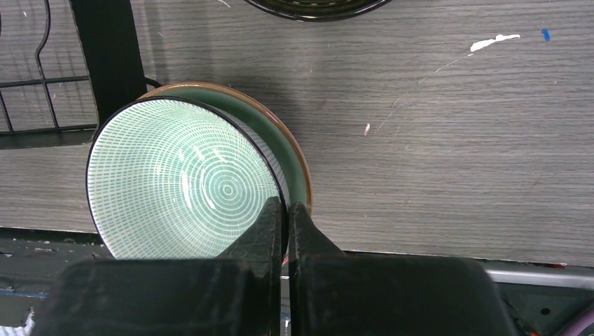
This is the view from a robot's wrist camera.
* **viewer distance to the darker green bowl at (284, 136):** 148 millimeters
* **real distance the table at (456, 140) to the darker green bowl at (284, 136):** 125 millimeters
* **the table at (456, 140) range from camera:** 201 millimeters
* **range to the spot at (394, 173):** 213 millimeters
* **the spot at (519, 269) → the spot at (333, 59) length:** 206 millimeters
* **depth gap the spot at (33, 199) vs the spot at (417, 110):** 61 millimeters
